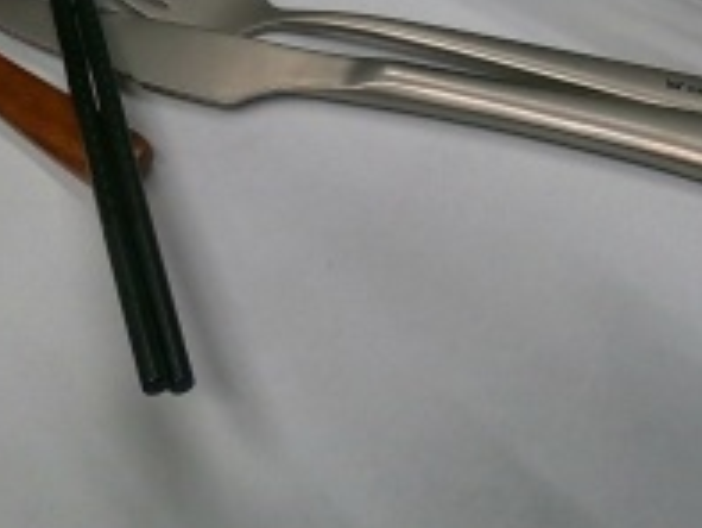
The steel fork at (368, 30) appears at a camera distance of 18.2cm.
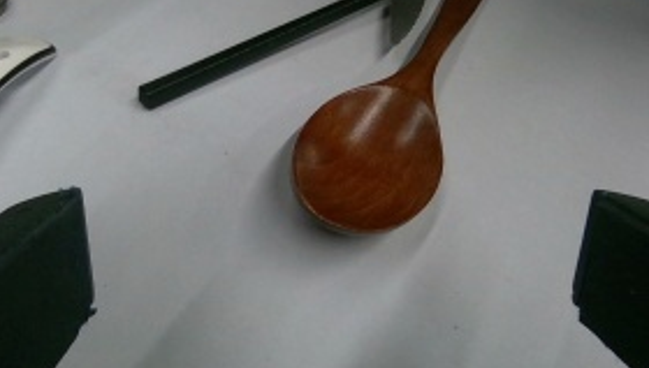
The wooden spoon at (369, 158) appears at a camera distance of 14.2cm.
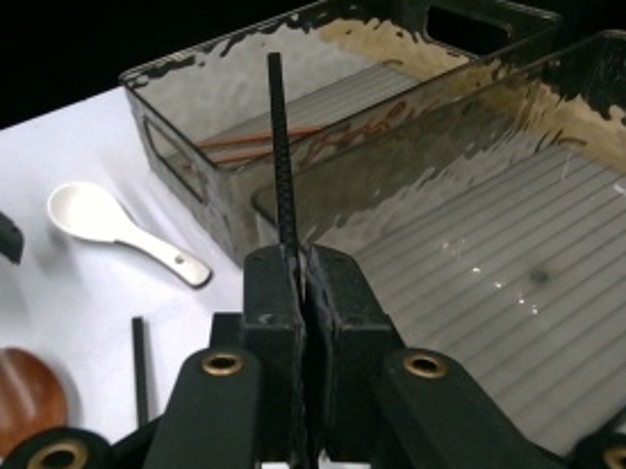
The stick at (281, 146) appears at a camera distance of 16.1cm.
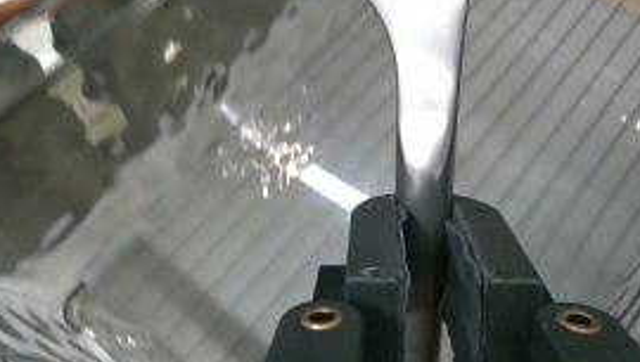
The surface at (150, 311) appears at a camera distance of 18.5cm.
